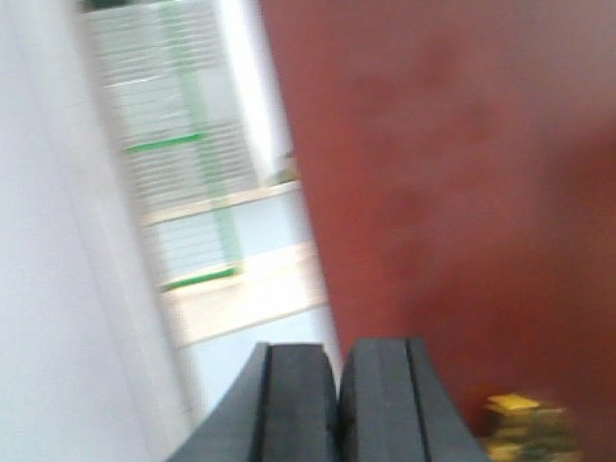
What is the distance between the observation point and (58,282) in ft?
1.44

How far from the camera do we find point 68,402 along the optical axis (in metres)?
0.46

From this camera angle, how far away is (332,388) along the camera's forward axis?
0.10 meters

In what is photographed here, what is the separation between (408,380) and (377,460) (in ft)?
0.07

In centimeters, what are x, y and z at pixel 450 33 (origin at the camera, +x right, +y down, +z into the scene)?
(7.6, -10.6, 34.3)

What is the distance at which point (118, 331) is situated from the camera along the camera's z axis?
1.465 feet

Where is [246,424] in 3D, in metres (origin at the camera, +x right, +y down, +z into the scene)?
(-0.009, 0.027, 0.092)

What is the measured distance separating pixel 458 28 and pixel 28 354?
0.34 m

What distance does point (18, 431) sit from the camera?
1.506 feet

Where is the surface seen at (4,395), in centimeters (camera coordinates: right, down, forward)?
(-20.4, 11.1, 45.1)

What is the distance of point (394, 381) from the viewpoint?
0.10 m

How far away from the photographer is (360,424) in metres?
0.09

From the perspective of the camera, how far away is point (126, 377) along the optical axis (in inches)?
17.96

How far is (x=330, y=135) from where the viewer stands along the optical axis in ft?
1.03

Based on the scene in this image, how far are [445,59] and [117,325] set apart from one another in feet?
0.90

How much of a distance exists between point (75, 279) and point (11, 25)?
0.16 meters
